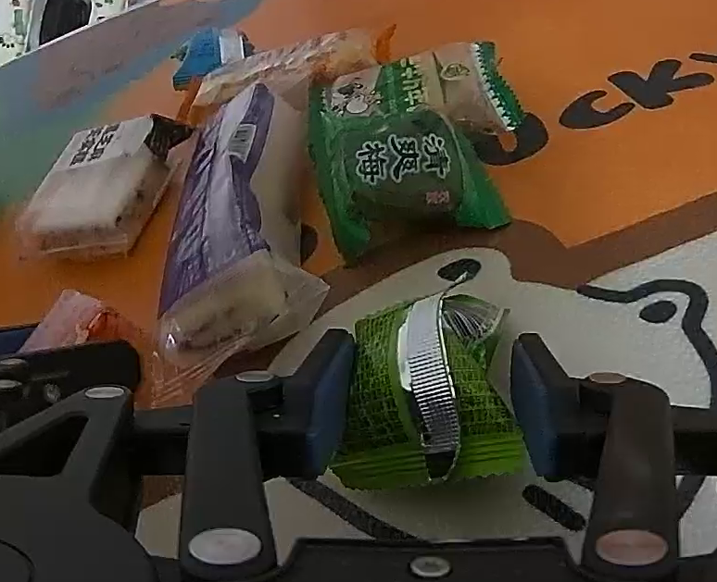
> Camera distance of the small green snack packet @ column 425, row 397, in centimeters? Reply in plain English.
It's roughly 12.7 cm from the lens.
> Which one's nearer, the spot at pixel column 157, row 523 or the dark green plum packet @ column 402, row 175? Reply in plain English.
The spot at pixel column 157, row 523 is closer to the camera.
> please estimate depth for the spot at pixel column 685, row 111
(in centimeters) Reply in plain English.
22.9 cm or so.
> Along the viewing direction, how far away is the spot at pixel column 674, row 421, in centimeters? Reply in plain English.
It's about 9.1 cm away.
